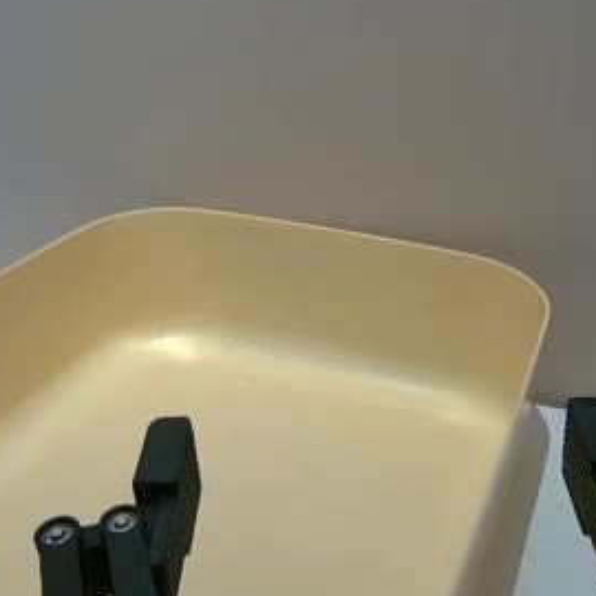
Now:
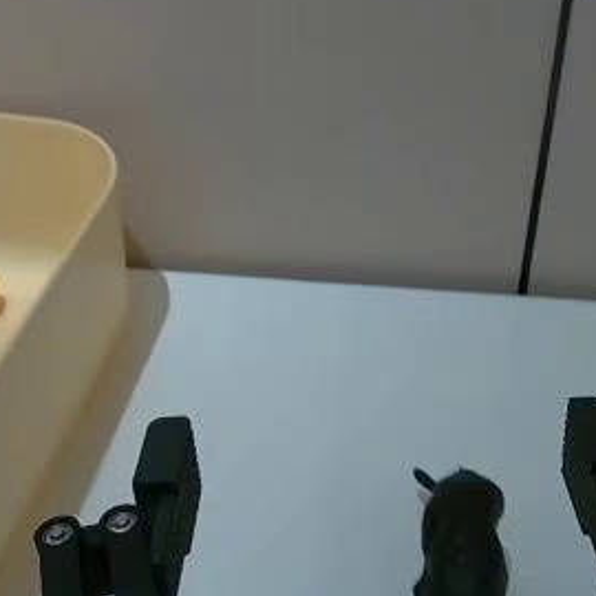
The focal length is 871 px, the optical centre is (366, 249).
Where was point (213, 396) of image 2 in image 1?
out of view
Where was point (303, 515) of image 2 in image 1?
out of view
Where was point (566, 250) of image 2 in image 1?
out of view
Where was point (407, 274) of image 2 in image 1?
out of view
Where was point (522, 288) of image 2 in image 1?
out of view
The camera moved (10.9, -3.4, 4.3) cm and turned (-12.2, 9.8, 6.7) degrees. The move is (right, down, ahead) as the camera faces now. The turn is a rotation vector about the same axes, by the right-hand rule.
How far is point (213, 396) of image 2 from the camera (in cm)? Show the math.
Match in image 1: out of view, so can't triangulate
Depth by eye ≈ 35.7 cm
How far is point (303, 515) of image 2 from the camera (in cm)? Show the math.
Match in image 1: out of view, so can't triangulate
Depth by eye ≈ 31.7 cm
